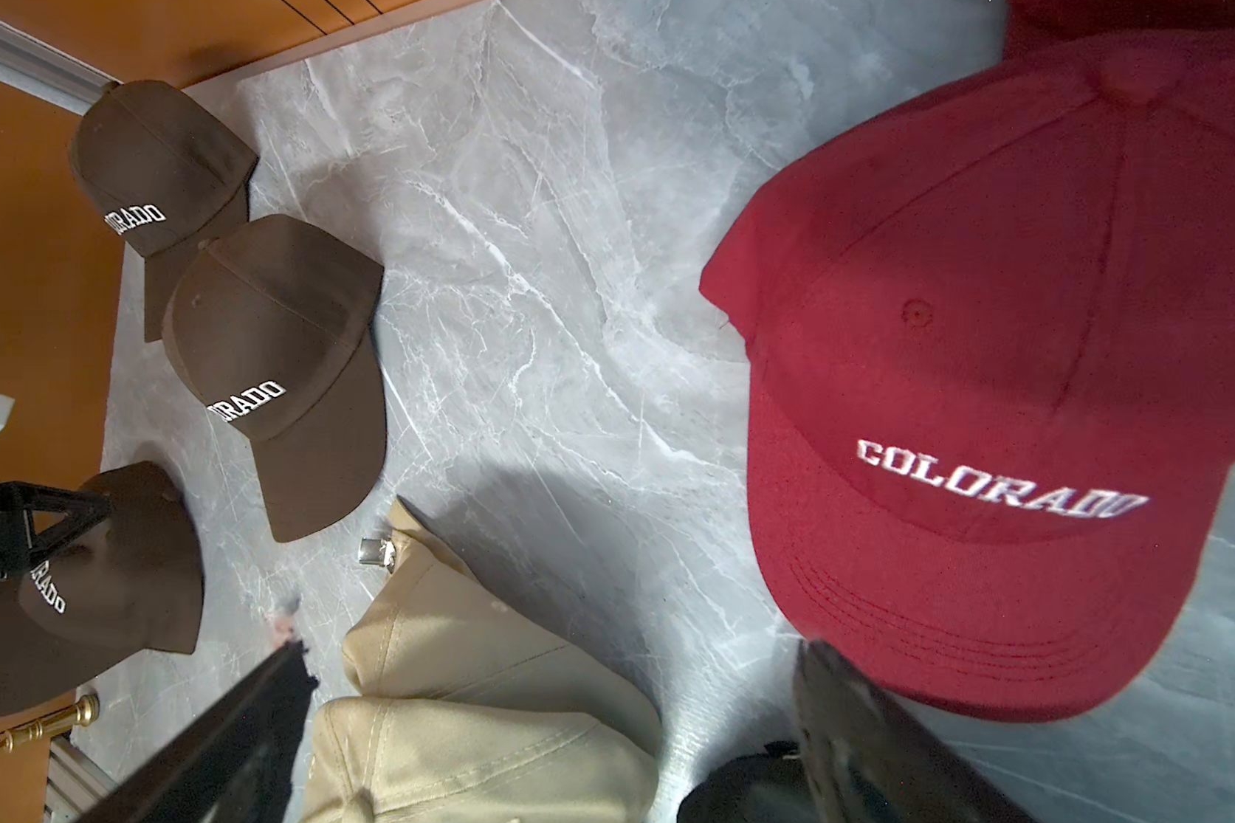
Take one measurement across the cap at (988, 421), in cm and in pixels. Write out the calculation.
True size ≈ 23.0 cm
Edges: (988, 71), (988, 717)
Size in pixels = 717 - 71 = 646 px
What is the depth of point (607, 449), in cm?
30.6
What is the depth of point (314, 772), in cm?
25.1
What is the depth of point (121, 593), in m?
0.462
